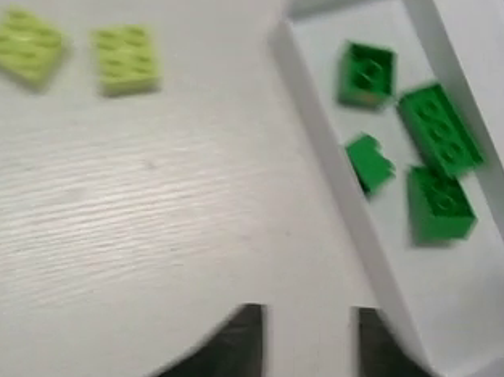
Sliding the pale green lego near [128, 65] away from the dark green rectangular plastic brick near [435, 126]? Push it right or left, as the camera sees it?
left
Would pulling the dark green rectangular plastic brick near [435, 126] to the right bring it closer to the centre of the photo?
no
